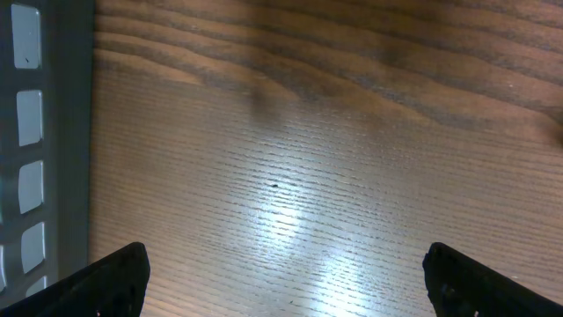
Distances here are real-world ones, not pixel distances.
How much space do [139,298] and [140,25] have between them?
0.500 ft

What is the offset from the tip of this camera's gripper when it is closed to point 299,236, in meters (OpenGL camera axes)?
(0.012, -0.016, -0.091)

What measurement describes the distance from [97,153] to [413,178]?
20.7 centimetres

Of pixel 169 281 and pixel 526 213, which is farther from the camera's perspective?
pixel 169 281

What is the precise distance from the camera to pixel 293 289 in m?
0.196

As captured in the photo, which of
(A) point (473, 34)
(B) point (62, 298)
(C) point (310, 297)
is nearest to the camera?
(B) point (62, 298)

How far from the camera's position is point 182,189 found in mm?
191

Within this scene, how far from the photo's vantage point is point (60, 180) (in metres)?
0.177

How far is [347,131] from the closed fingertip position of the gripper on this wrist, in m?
0.095

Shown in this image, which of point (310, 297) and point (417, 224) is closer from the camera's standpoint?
point (417, 224)

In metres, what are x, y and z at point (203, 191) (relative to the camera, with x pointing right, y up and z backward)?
(-0.053, -0.021, -0.189)

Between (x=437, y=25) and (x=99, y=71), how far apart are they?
20.0cm

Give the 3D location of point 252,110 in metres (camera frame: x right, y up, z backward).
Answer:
(-0.019, 0.029, -0.172)

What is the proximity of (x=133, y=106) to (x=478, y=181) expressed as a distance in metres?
0.214

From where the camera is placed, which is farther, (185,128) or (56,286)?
(185,128)

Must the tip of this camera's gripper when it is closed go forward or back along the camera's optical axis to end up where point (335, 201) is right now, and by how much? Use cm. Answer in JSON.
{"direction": "forward", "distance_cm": 8.2}

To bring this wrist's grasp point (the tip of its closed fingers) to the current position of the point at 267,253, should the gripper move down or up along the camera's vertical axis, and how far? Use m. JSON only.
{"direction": "down", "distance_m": 0.030}

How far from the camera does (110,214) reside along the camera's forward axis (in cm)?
20.5

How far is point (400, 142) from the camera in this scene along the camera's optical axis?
0.535ft

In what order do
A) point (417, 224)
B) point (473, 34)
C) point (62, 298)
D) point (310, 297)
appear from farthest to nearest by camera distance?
point (310, 297) > point (417, 224) > point (473, 34) > point (62, 298)

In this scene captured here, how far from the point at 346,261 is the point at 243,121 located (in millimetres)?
111

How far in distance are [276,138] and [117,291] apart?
113mm

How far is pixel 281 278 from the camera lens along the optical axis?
0.643ft

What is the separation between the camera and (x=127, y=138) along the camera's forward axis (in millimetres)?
189

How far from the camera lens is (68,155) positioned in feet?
0.587

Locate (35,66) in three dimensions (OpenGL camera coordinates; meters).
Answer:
(-0.129, 0.048, -0.147)

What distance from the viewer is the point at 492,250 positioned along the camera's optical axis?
0.170 meters
